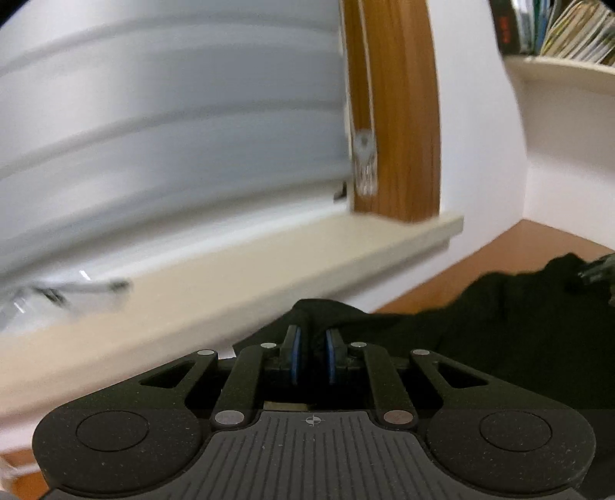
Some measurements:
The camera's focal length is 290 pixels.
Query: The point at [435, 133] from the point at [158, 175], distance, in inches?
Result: Looks like 14 inches.
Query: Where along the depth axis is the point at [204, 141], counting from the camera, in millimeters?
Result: That's 274 millimeters.
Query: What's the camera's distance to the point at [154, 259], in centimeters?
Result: Around 28 centimeters.
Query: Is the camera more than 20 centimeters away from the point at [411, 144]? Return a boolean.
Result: True
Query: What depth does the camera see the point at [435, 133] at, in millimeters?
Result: About 343 millimeters from the camera.
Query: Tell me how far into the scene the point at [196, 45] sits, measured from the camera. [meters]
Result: Somewhere near 0.23 meters.
